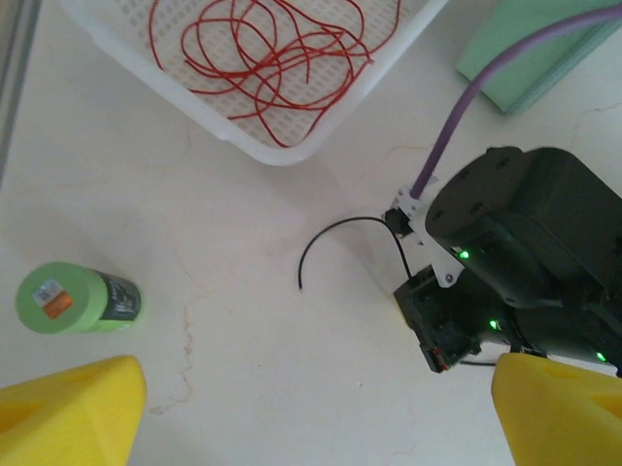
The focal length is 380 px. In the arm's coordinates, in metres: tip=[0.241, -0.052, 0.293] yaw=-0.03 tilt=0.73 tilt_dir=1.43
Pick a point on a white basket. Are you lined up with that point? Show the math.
White basket: pixel (107, 23)
Spot straight below the gripper: (289, 350)
Offset right in the image ≈ -0.170 m
Offset up in the image ≈ 0.285 m
Image right, in the arm's axes = (cos(yaw), sin(yaw)) = (cos(-0.03), sin(-0.03)) = (1.000, -0.030)
Image up, in the arm's axes = (-sin(yaw), cos(yaw)) = (0.030, 1.000)
Move = offset right * image right + offset up * image up = -0.170 * (1.000, -0.030) + 0.285 * (0.030, 1.000) = (-0.161, 0.290) m
Goal = tip + move = (0.241, -0.052) + (-0.161, 0.290) = (0.080, 0.238) m
Distance to move = sqrt((-0.161)^2 + 0.290^2) = 0.332 m
Lined up (within 0.02 m)? 0.332 >= 0.02, so no
